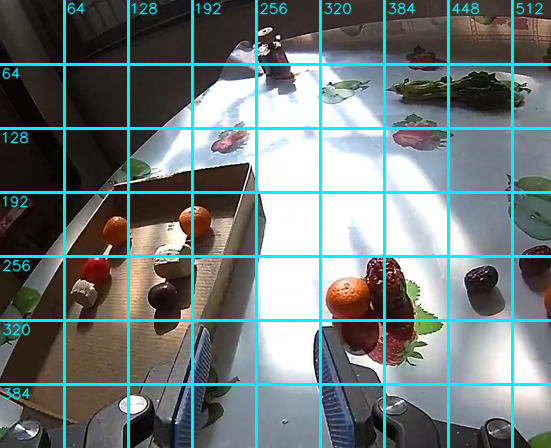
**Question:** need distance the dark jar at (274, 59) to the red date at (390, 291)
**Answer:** approx. 56.9cm

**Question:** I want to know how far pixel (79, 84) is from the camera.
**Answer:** approx. 180.8cm

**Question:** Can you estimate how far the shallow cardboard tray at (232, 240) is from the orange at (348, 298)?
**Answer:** approx. 12.1cm

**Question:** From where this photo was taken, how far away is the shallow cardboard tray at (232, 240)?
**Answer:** approx. 32.1cm

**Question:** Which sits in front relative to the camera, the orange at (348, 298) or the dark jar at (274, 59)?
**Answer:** the orange

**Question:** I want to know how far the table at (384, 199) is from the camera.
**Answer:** approx. 34.5cm

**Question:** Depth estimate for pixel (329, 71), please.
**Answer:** approx. 63.3cm

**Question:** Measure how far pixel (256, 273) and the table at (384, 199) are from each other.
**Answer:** approx. 14.2cm

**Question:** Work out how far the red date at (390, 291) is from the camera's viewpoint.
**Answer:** approx. 24.6cm

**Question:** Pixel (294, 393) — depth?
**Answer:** approx. 23.0cm

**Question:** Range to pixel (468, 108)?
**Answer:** approx. 42.6cm

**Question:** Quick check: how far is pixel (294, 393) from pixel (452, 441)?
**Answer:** approx. 18.0cm

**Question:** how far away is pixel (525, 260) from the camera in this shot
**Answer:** approx. 23.3cm

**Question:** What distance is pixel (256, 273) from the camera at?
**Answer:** approx. 32.4cm

